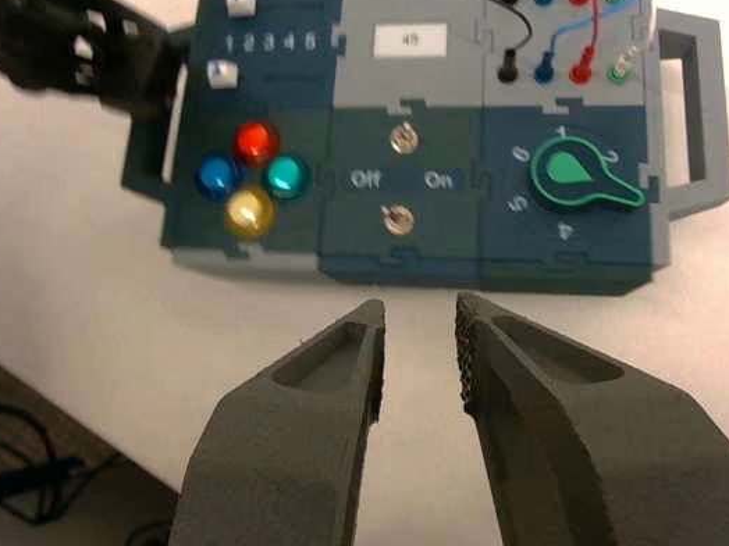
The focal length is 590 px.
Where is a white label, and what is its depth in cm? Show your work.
Location: (409, 42)
Edges: (373, 40), (445, 40)
Apparent span = 445 - 373 = 72 px
Actual span ≈ 4.9 cm
Distance from the camera = focal length * actual span / apparent span = 590 * 4.9 / 72 = 40.2 cm
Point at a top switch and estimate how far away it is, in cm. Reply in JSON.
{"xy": [404, 141], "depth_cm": 38.2}
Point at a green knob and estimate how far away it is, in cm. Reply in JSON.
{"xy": [586, 174], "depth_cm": 34.5}
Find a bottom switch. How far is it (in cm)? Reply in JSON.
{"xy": [398, 221], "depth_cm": 37.0}
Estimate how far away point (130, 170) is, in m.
0.41
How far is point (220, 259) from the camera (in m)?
0.39
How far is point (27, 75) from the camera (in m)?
0.33
